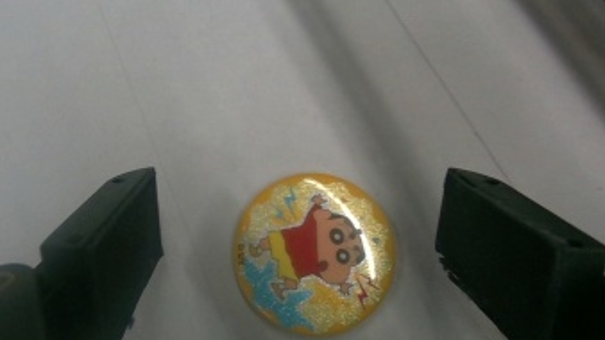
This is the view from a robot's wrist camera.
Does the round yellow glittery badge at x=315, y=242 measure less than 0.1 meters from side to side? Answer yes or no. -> Yes.
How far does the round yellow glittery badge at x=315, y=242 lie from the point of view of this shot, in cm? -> 11
